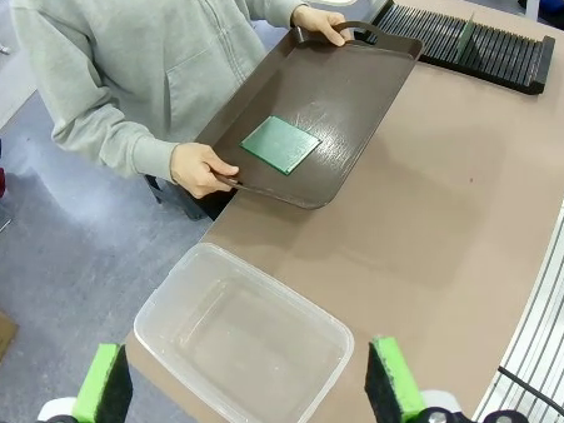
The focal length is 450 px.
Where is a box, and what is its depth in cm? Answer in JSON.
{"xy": [248, 343], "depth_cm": 75.8}
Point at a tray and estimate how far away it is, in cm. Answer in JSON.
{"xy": [348, 79], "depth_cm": 75.3}
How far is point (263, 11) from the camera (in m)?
0.887
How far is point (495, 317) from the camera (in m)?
0.647
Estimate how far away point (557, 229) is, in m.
0.800
